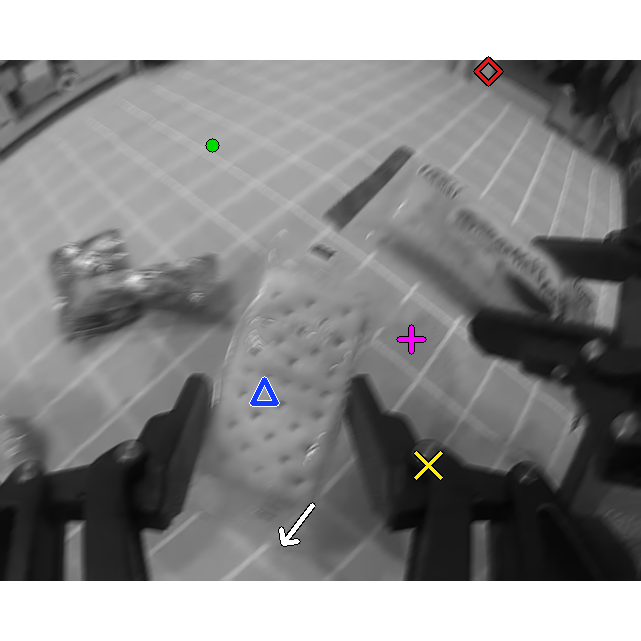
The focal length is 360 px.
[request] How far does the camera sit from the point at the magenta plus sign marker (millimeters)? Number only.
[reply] 222
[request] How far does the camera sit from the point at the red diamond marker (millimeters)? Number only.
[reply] 1188
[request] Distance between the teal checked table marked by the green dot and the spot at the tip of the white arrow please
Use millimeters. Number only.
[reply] 322
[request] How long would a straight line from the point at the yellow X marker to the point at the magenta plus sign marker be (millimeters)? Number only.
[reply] 154
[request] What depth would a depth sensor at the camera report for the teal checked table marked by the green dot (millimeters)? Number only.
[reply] 293
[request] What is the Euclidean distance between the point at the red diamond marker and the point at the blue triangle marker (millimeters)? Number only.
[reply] 1748
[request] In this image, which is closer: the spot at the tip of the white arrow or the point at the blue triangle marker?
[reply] point at the blue triangle marker
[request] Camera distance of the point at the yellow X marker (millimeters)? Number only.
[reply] 73
